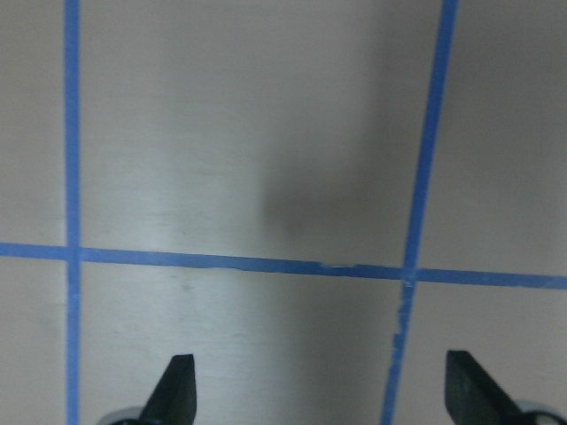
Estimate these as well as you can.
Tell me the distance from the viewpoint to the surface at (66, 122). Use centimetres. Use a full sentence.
The distance between the lens and the surface at (66, 122) is 27.4 centimetres.

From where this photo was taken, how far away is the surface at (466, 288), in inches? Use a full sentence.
From the lens, the surface at (466, 288) is about 11.8 inches away.

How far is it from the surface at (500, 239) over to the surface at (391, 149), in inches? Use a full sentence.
distance from the surface at (500, 239) to the surface at (391, 149) is roughly 4.1 inches

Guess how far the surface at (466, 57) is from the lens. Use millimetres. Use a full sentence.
From the viewpoint of this photo, the surface at (466, 57) is 270 millimetres away.

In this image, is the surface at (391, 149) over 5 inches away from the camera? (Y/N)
Y

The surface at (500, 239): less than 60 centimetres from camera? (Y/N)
Y

